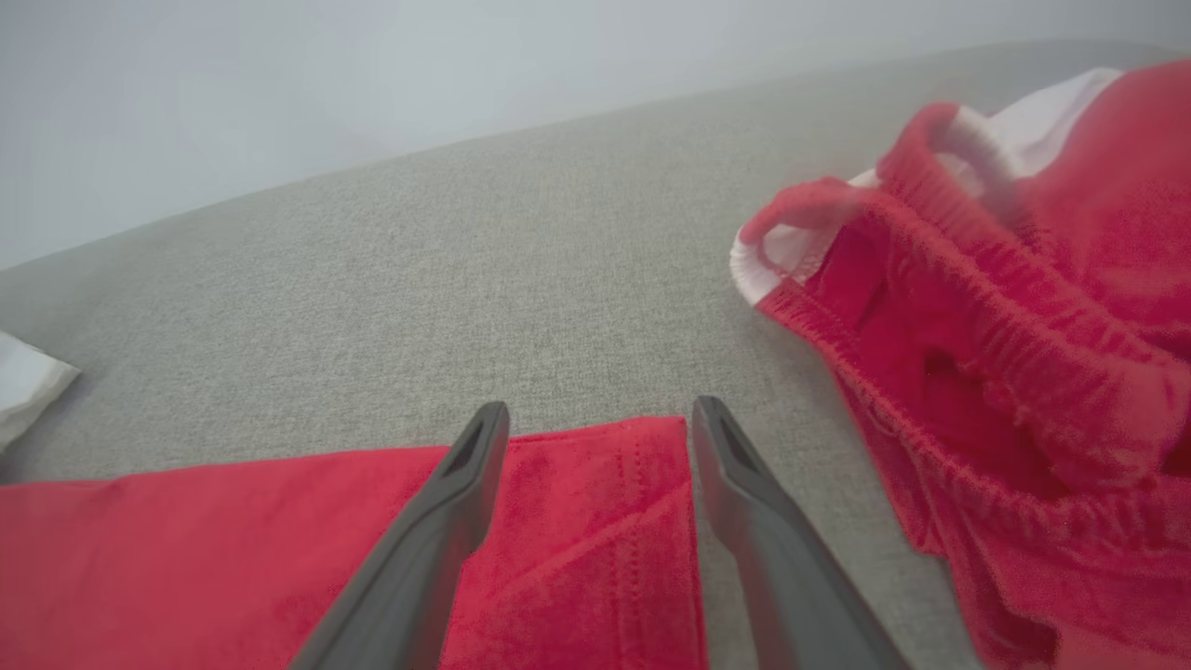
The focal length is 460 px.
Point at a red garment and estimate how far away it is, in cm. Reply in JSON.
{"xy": [180, 569], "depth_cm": 13.5}
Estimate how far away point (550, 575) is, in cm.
11.0
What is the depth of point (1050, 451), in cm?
7.8
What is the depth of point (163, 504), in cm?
15.0
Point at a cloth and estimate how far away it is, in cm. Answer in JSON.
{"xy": [986, 303], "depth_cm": 7.9}
